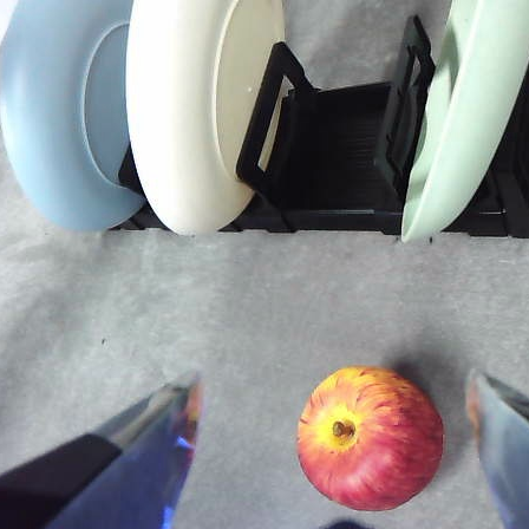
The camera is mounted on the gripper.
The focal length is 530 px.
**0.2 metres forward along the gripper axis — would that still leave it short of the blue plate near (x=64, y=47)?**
Yes.

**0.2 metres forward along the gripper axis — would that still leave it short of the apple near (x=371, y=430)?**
No.

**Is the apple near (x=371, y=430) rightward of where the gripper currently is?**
Yes.

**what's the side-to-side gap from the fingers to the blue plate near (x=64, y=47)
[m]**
Left: 0.18 metres.

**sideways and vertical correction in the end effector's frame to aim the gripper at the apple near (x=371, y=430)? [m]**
Right: 0.02 metres, down: 0.08 metres.

